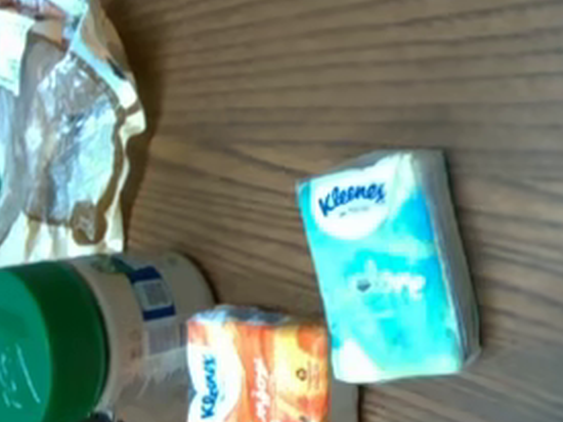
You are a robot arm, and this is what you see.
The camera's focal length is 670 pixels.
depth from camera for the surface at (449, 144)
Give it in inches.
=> Around 9.1 inches.
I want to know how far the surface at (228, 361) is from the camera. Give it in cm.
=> Maybe 27.2 centimetres.
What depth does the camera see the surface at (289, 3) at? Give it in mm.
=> Depth: 277 millimetres.
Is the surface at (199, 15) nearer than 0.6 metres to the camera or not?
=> yes
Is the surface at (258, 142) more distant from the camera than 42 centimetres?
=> no
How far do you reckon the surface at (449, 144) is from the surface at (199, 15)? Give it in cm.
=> About 14.1 centimetres apart.
